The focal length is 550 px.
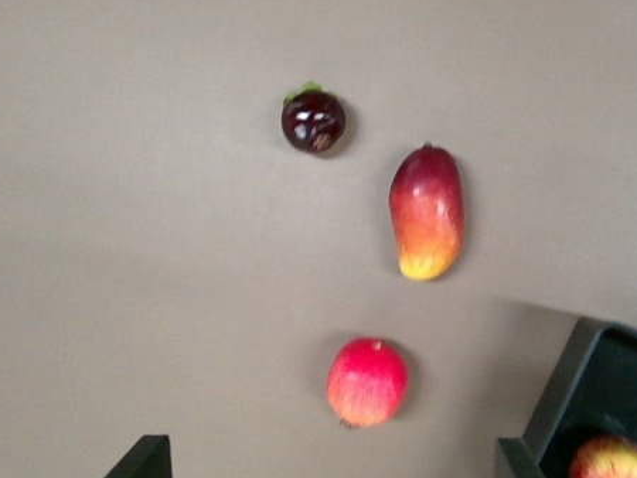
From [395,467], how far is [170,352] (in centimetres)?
26.9

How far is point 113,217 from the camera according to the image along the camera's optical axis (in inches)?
24.44

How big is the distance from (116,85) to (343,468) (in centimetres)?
47.4

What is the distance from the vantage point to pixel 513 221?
0.511 m

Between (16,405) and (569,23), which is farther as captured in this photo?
(16,405)

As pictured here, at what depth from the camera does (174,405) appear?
1.992 ft

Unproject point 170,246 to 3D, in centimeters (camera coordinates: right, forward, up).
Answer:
(-15.7, 60.4, -0.9)

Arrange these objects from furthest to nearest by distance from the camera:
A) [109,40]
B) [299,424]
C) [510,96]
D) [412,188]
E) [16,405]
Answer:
1. [16,405]
2. [109,40]
3. [299,424]
4. [510,96]
5. [412,188]

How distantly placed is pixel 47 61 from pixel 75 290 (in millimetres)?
255

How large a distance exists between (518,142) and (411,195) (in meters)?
0.124

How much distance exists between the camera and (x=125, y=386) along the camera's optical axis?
622 millimetres

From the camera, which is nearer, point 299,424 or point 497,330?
point 497,330

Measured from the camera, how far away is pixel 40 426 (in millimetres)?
653

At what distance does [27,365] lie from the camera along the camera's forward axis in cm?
65.5

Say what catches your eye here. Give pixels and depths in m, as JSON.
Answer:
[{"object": "box", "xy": [575, 381], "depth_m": 0.405}]

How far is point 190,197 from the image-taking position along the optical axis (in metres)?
0.596

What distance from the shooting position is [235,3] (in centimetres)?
57.9

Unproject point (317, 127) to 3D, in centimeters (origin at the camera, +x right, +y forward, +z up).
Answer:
(0.0, 51.0, 10.2)
